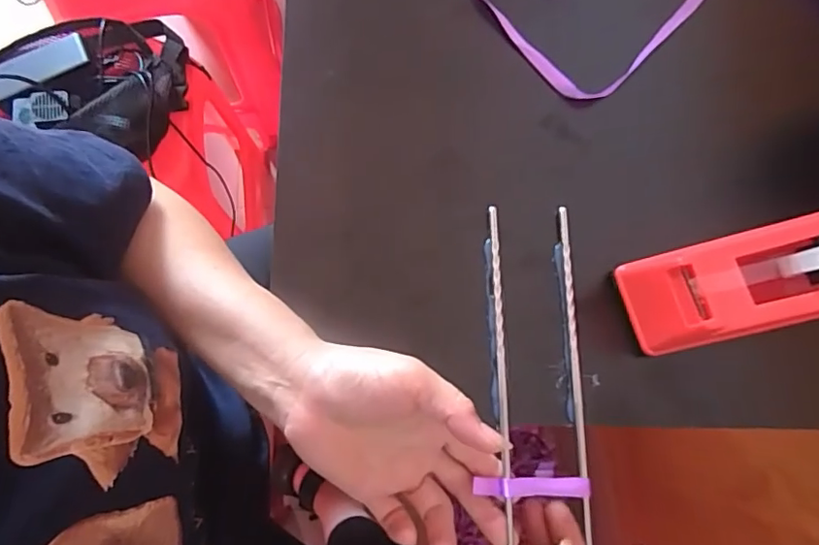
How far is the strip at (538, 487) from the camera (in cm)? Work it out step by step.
Edge pixels: (472, 489), (590, 488)
Physical size ≈ 7.2 cm
Size in pixels = sqrt((590 - 472)^2 + (489 - 488)^2) = 118 px
Focal length ≈ 540 px
Distance = focal length * physical size / size in pixels = 540 * 7.2 / 118 = 32.9 cm
